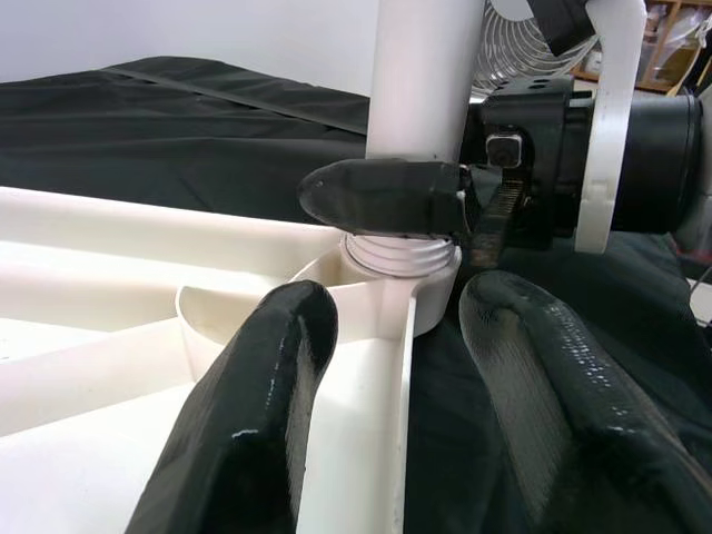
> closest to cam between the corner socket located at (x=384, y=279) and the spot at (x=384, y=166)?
It looks like the spot at (x=384, y=166) is nearer.
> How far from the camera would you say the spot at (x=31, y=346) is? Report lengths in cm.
Approximately 18.0 centimeters.
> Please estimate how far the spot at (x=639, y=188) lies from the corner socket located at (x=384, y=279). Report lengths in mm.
That's roughly 92 millimeters.
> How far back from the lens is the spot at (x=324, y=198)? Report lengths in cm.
Roughly 15.5 centimeters from the viewpoint.
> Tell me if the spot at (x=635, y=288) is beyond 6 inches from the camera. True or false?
True
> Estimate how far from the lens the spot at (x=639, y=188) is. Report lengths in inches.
Somewhere near 5.4 inches.
